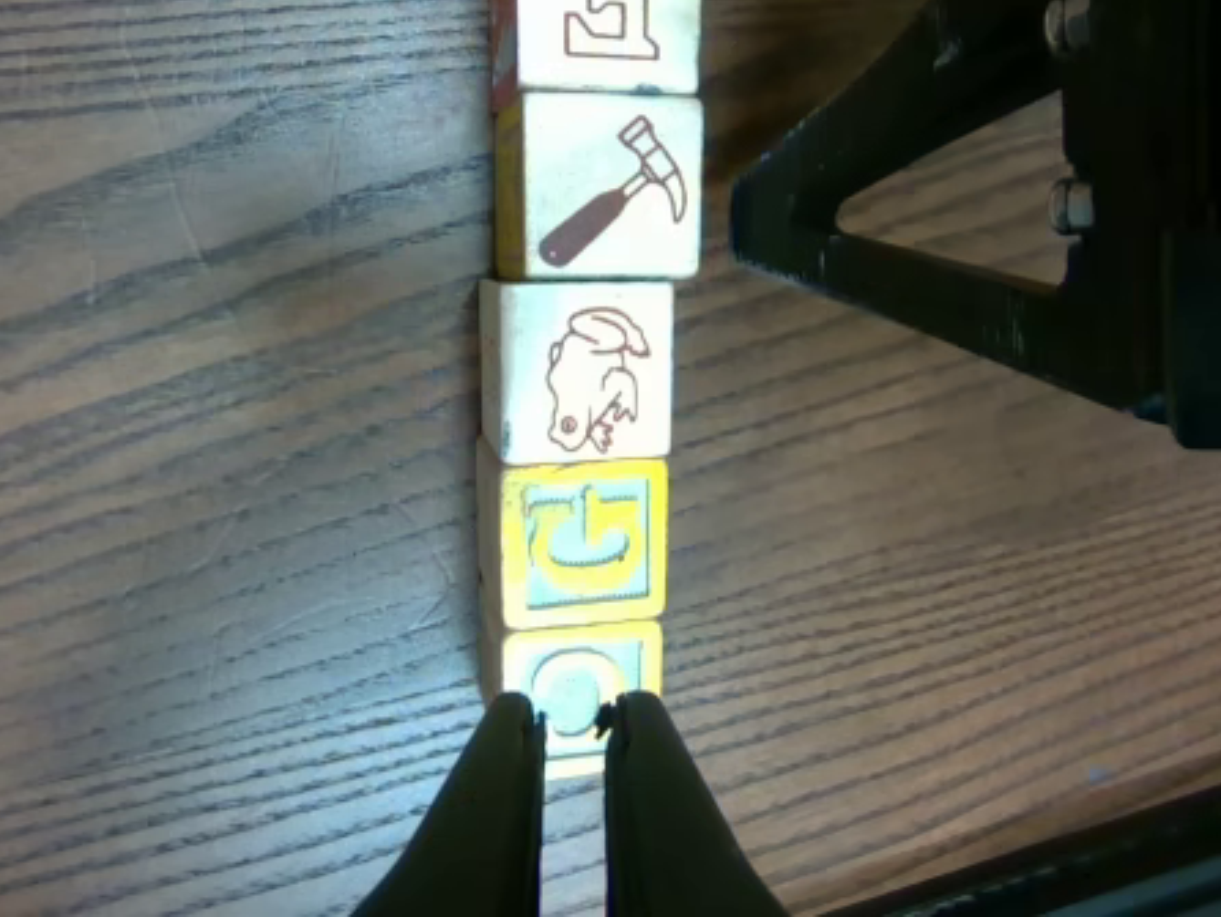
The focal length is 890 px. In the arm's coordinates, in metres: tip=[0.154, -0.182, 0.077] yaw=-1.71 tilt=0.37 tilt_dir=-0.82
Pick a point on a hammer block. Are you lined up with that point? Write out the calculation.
Hammer block: at (598, 151)
Spot straight below the gripper: (475, 558)
Error right in the picture ≈ 0.019 m
Error up in the picture ≈ 0.068 m
Picture right, in the arm's axes = (cos(yaw), sin(yaw)) = (cos(-1.71), sin(-1.71)) = (-0.139, -0.990)
Picture up, in the arm's axes = (-sin(yaw), cos(yaw)) = (0.990, -0.139)
Move = error right · picture right + error up · picture up = 0.019 · (-0.139, -0.990) + 0.068 · (0.990, -0.139) = (0.065, -0.028) m
Target = tip + move = (0.154, -0.182) + (0.065, -0.028) = (0.219, -0.210) m
Length of the move = √(0.065² + (-0.028)²) = 0.071 m
Lined up (within 0.02 m)? 0.071 ≥ 0.02, so no
